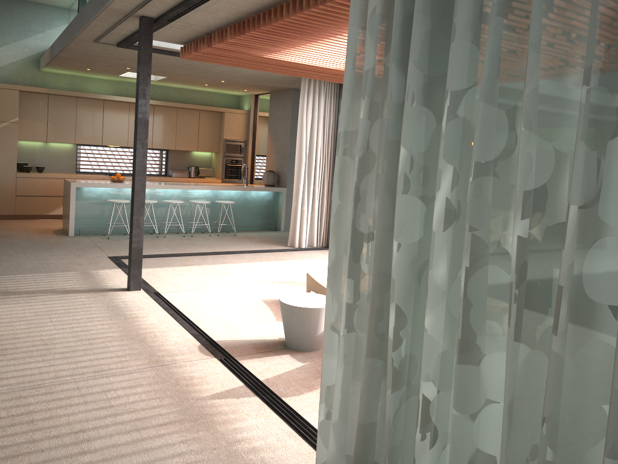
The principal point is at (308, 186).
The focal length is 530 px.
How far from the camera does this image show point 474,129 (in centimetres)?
172

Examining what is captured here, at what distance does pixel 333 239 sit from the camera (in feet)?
7.28

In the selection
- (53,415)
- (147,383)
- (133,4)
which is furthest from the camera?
(133,4)

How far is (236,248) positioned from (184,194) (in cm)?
192

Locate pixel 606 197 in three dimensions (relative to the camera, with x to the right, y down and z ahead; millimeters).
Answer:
(760, 27, 1360)

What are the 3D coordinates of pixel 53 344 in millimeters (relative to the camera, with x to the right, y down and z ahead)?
(-1994, 1223, 4161)

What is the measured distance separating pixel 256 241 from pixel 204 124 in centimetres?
400

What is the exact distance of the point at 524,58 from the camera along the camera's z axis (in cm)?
159

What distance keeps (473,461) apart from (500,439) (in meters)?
0.11

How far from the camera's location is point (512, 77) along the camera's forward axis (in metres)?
1.58

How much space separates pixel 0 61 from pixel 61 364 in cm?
874

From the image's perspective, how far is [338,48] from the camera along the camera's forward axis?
575 cm

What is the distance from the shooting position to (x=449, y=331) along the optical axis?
1.74m

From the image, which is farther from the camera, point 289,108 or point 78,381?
point 289,108

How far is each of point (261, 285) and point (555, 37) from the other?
5.46 metres

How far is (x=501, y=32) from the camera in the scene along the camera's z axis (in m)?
1.56

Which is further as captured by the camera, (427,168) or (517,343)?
(427,168)

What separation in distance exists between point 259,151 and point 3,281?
309 inches

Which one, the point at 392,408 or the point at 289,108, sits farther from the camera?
the point at 289,108

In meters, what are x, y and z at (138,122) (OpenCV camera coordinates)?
(-1.82, -0.69, 5.69)

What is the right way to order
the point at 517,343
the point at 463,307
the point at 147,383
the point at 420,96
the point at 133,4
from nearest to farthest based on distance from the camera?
the point at 517,343 < the point at 463,307 < the point at 420,96 < the point at 147,383 < the point at 133,4

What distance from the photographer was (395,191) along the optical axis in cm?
194

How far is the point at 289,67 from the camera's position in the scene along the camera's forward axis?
7.23 meters
